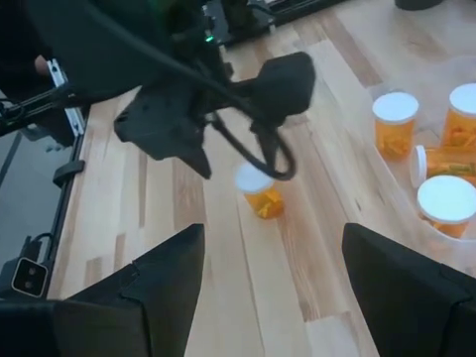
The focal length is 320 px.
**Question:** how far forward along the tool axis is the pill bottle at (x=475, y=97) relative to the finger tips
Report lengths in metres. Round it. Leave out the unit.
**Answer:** 0.23

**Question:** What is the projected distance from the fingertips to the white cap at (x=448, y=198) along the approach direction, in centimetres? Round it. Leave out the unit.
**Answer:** 15

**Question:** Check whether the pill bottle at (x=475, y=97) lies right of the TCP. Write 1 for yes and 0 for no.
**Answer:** 1

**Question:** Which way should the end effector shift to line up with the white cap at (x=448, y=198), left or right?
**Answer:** right

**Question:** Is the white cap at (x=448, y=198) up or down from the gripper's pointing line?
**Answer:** down

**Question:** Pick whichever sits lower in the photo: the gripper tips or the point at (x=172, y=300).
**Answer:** the point at (x=172, y=300)

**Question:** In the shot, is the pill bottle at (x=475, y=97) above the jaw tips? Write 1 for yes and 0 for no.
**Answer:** 1

